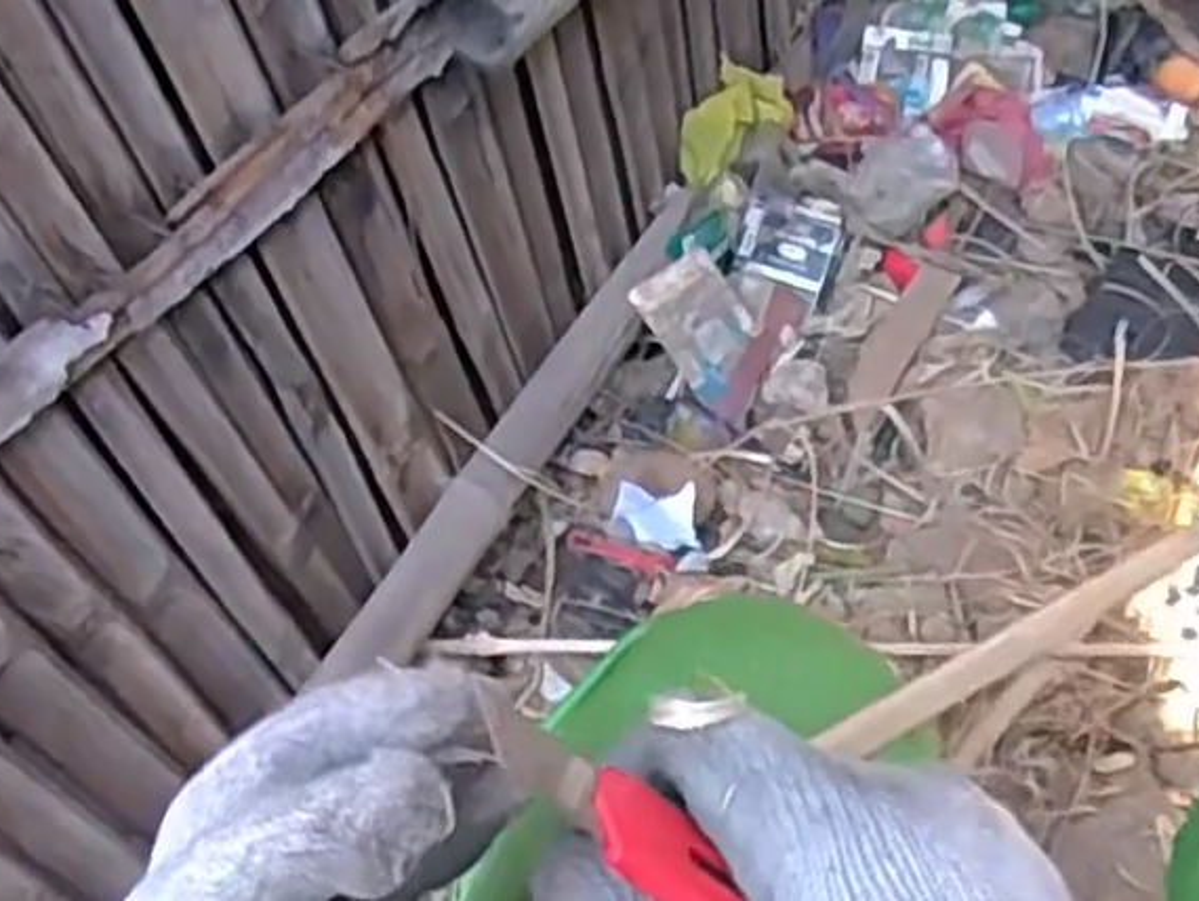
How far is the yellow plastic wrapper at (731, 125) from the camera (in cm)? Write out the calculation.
Edges: (769, 73), (693, 189)
Actual size ≈ 10.8 cm
Apparent size = √((769 − 693)² + (189 − 73)²) = 139 px
Focal length ≈ 1390 px
Depth = focal length × actual size ÷ apparent size = 1390 × 10.8 ÷ 139 = 108.0 cm
